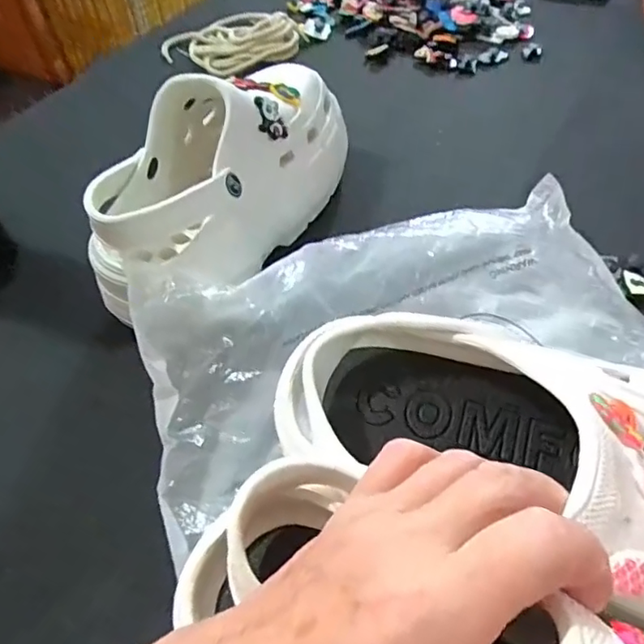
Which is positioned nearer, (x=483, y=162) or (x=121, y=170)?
(x=121, y=170)

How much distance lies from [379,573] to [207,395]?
0.187m

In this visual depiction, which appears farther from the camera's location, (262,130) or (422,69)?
(422,69)

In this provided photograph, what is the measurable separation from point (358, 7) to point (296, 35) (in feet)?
0.322

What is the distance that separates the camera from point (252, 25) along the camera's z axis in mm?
662

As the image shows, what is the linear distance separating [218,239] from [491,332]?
18.5 centimetres

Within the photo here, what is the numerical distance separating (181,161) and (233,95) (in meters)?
0.079

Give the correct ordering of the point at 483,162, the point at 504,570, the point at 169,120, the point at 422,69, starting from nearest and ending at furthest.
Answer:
the point at 504,570 < the point at 169,120 < the point at 483,162 < the point at 422,69

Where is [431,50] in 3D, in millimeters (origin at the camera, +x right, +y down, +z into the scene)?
(115, -285, 613)

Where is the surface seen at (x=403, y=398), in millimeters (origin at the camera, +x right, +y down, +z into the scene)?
(38, 36, 275)

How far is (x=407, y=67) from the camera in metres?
0.609

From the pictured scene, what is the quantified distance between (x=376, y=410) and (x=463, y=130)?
0.365m

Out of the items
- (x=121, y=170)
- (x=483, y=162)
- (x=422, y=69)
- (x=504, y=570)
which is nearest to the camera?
(x=504, y=570)

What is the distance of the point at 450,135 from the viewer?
21.27 inches

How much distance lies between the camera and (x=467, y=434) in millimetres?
265

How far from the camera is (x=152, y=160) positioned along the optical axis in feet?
1.278

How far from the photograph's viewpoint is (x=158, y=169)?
399 millimetres

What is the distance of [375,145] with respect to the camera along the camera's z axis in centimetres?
51.9

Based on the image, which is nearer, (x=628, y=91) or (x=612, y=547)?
(x=612, y=547)

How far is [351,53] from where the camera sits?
63.3 cm

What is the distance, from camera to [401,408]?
0.272 m

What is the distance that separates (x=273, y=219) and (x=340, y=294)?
0.099 m

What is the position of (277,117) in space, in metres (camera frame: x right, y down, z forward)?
(-0.030, -0.139, 0.397)
